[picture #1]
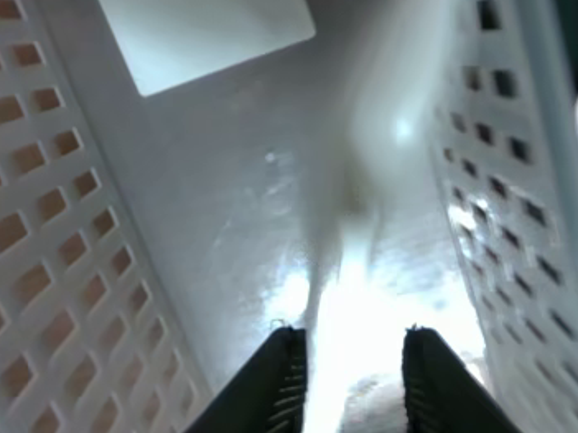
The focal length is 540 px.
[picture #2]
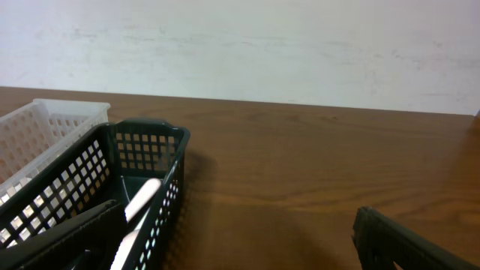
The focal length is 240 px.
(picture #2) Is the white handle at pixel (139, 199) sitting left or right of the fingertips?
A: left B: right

A

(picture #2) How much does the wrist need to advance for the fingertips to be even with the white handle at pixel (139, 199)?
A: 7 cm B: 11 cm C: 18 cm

C

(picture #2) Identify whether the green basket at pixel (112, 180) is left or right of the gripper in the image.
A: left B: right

A

